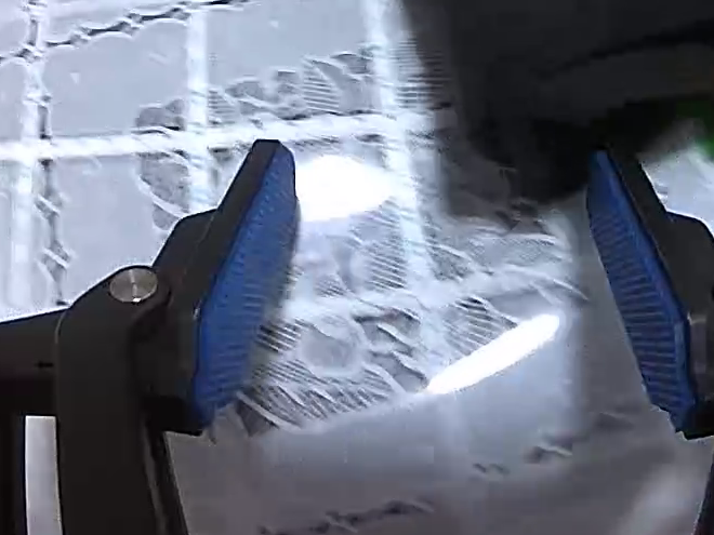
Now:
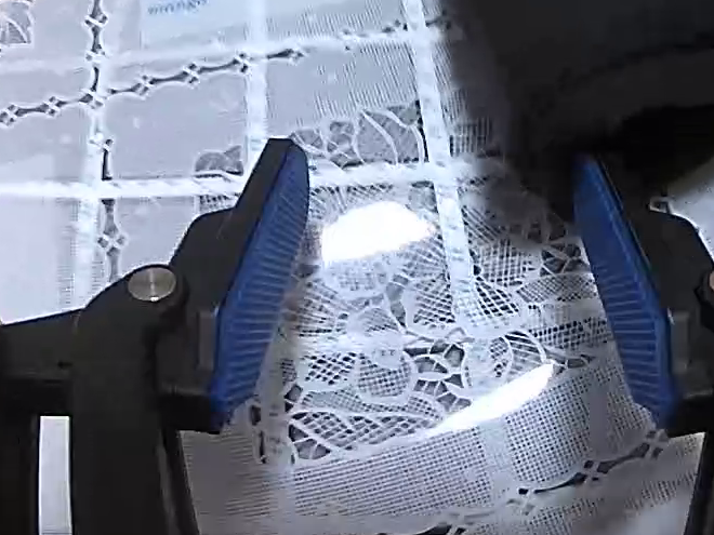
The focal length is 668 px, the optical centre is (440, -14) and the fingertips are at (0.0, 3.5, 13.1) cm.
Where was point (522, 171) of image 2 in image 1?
[480, 134]
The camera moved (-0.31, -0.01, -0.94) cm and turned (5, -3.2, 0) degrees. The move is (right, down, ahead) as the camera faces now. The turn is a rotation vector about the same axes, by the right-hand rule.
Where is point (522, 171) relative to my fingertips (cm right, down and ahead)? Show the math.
Same point in image 1: (480, 134)
Lens distortion: too large to triangulate
Depth ≈ 12.7 cm
Right of the camera = (x - centre x) * depth / focal length = (522 - 440) * 12.7 / 668 = 1.6 cm
Down from the camera = (y - centre y) * depth / focal length = (171 - (-14)) * 12.7 / 668 = 3.5 cm
From the fingertips = (right, down, depth) - fingertips = (1.6, 3.5, 12.7) - (0.0, 3.5, 13.1) = (1.6, 0.0, -0.4) cm
Would the fingertips close on that exact spot? yes
